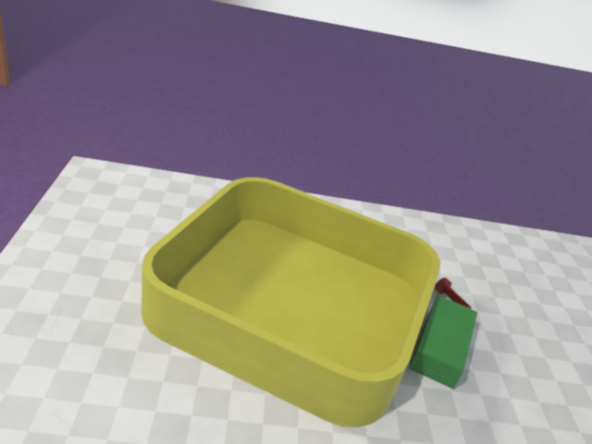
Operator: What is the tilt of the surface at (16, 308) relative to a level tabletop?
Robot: approximately 0 degrees
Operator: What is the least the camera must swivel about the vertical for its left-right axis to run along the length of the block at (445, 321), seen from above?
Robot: approximately 65 degrees
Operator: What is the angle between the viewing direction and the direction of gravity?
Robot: approximately 56 degrees
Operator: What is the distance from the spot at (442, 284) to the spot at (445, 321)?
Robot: approximately 5.8 cm
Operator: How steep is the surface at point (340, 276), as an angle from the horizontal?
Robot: approximately 0 degrees
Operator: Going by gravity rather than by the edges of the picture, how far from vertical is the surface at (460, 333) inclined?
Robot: approximately 90 degrees
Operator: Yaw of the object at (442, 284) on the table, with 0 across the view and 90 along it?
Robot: approximately 60 degrees
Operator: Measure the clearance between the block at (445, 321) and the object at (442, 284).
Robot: approximately 1.2 cm
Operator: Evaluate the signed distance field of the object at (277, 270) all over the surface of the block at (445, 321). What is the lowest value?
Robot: approximately 0.5 cm
